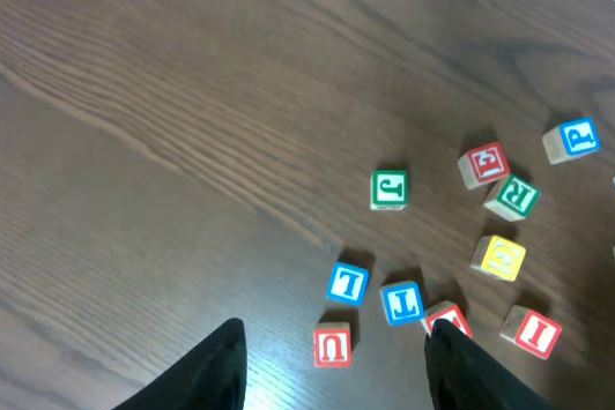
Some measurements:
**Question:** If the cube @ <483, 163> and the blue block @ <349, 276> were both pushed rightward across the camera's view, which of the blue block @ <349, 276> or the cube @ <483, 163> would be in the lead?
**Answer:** The cube

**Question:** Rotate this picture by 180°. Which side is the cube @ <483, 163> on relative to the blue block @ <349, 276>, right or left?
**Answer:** Left

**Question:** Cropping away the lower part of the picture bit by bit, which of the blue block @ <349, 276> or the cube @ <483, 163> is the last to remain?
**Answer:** The cube

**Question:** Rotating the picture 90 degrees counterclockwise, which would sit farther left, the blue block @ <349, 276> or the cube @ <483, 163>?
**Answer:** The cube

